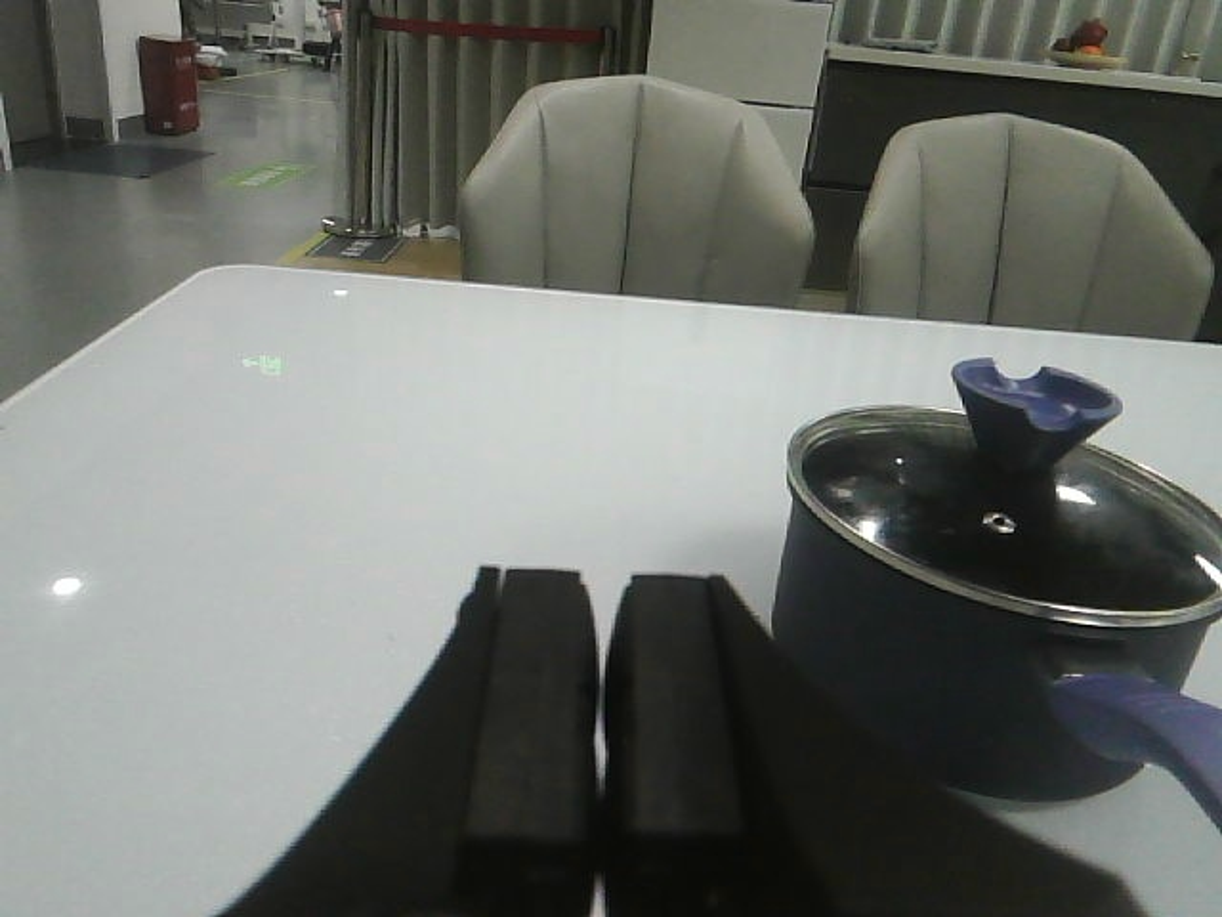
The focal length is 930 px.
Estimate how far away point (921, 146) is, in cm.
131.1
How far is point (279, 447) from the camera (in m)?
0.554
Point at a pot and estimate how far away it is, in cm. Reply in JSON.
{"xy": [999, 591], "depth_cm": 31.1}
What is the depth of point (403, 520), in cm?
49.1
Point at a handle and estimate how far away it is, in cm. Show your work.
Position in the image: (1127, 717)
Edge pixels: (1133, 762), (1176, 692)
Apparent span = √((1176 − 1133)² + (762 − 692)²) = 82 px
True span ≈ 2.3 cm
Depth = focal length × true span / apparent span = 930 × 2.3 / 82 = 26.1 cm
